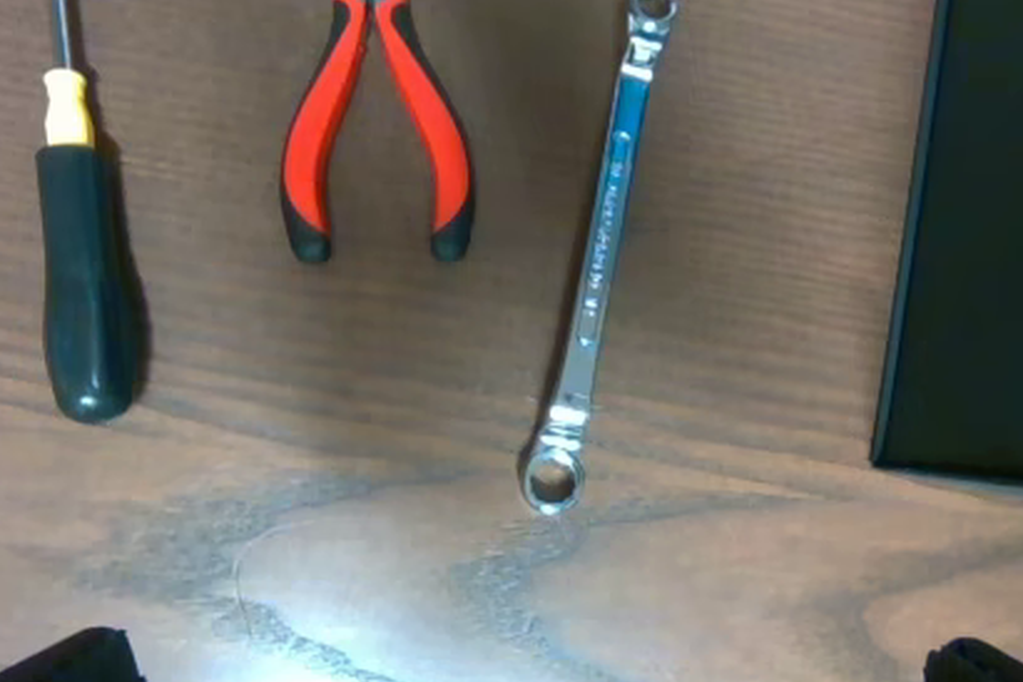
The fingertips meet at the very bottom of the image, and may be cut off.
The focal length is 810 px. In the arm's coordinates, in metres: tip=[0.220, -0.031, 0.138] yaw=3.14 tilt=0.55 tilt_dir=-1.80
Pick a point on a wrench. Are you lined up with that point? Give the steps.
Wrench: pixel (548, 469)
Where the gripper would land: (463, 542)
Error right in the image ≈ 0.025 m
Error up in the image ≈ 0.023 m
Image right, in the arm's axes = (cos(yaw), sin(yaw)) = (cos(3.14), sin(3.14)) = (-1.000, 0.002)
Image up, in the arm's axes = (-sin(yaw), cos(yaw)) = (-0.002, -1.000)
Move = error right × image right + error up × image up = 0.025 × (-1.000, 0.002) + 0.023 × (-0.002, -1.000) = (-0.025, -0.023) m
New position = tip + move = (0.220, -0.031) + (-0.025, -0.023) = (0.195, -0.054) m
Length of the move = √((-0.025)² + (-0.023)²) = 0.034 m
Lined up (within 0.02 m)? 0.034 ≥ 0.02, so no
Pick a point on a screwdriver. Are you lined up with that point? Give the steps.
Screwdriver: pixel (90, 280)
Where the gripper would land: (463, 542)
Error right in the image ≈ -0.102 m
Error up in the image ≈ 0.072 m
Image right, in the arm's axes = (cos(yaw), sin(yaw)) = (cos(3.14), sin(3.14)) = (-1.000, 0.002)
Image up, in the arm's axes = (-sin(yaw), cos(yaw)) = (-0.002, -1.000)
Move = error right × image right + error up × image up = -0.102 × (-1.000, 0.002) + 0.072 × (-0.002, -1.000) = (0.102, -0.072) m
New position = tip + move = (0.220, -0.031) + (0.102, -0.072) = (0.322, -0.103) m
Length of the move = √(0.102² + (-0.072)²) = 0.125 m
Lined up (within 0.02 m)? 0.125 ≥ 0.02, so no
